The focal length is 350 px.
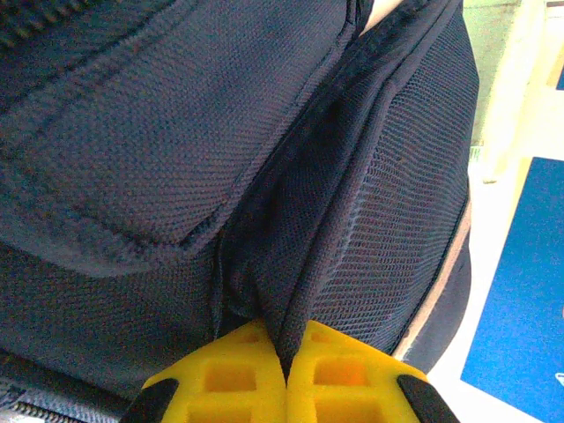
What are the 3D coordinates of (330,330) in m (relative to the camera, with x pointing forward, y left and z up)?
(0.083, -0.011, -0.029)

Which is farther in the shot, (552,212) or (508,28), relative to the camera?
(552,212)

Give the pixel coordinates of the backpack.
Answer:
(133, 132)

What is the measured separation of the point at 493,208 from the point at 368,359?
649 mm

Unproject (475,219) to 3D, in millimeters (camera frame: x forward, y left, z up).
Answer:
(625, -350, -19)

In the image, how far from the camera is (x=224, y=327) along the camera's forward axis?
9.2cm

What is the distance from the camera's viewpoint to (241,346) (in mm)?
75

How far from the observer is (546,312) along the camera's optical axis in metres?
0.564

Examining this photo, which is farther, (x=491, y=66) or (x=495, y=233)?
(x=495, y=233)

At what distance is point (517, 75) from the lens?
0.451m

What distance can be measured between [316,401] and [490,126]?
1.493 ft

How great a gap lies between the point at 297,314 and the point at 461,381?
0.713 m

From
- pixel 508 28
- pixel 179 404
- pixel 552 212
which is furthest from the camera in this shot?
pixel 552 212

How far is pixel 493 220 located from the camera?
2.000 ft

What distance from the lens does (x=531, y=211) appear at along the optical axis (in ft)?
1.900

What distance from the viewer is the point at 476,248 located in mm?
623

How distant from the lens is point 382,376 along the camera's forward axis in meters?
0.064
